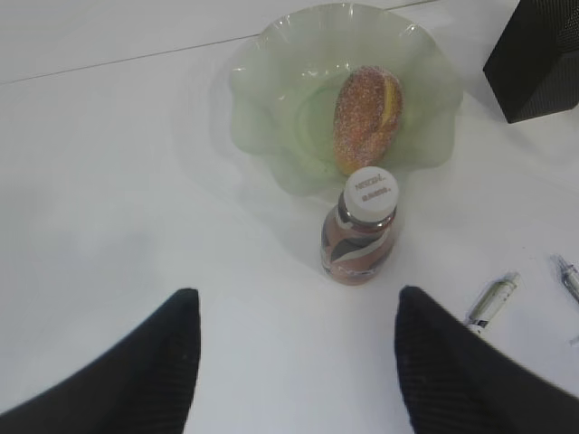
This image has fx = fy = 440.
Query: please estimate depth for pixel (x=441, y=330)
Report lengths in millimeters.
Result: Approximately 93 mm
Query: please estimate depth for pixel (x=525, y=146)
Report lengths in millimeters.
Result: Approximately 449 mm
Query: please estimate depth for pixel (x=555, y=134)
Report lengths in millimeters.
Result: Approximately 453 mm
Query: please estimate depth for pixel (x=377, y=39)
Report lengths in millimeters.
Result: Approximately 458 mm
